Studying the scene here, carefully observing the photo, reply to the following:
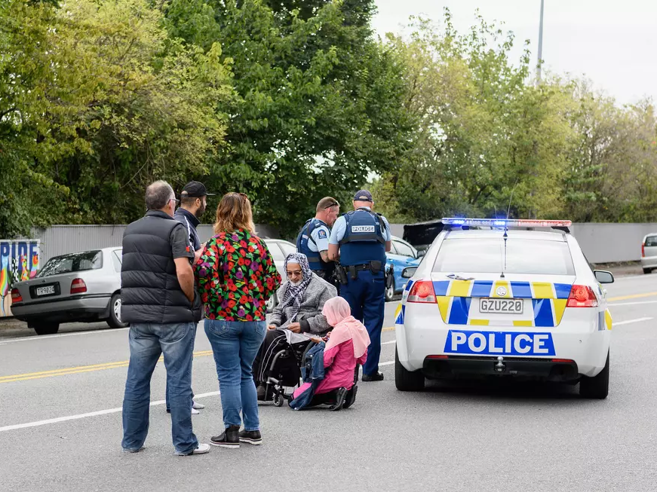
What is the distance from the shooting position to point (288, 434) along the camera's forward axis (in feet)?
24.3

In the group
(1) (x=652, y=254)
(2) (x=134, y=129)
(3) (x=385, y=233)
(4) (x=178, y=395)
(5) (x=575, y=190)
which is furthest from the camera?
(5) (x=575, y=190)

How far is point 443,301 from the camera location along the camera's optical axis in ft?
28.6

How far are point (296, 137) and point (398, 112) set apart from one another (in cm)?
474

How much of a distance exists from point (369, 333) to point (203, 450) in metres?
3.67

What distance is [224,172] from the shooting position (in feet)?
92.9

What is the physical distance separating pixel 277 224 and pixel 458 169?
10562 millimetres

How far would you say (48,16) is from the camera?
60.2 ft

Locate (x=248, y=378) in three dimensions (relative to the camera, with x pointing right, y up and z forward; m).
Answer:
(-0.54, -0.90, 6.93)

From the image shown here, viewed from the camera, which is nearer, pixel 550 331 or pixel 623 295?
pixel 550 331

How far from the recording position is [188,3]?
30112 millimetres

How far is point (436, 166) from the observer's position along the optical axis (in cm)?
4035

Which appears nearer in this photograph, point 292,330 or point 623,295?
point 292,330

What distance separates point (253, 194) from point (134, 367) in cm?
2299

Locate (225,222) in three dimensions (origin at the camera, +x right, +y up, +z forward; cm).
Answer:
(-69, 16, 681)

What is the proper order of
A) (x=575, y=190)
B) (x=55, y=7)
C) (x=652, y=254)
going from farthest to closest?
(x=575, y=190) → (x=652, y=254) → (x=55, y=7)

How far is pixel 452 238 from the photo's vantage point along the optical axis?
31.5 ft

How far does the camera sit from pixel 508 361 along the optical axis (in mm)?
8508

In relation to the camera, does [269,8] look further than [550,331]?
Yes

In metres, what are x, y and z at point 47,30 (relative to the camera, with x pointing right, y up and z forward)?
(-5.10, 3.92, 18.47)

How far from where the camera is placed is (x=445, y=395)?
9306mm

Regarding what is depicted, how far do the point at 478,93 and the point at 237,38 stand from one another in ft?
59.5

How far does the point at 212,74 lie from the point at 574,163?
27376 mm
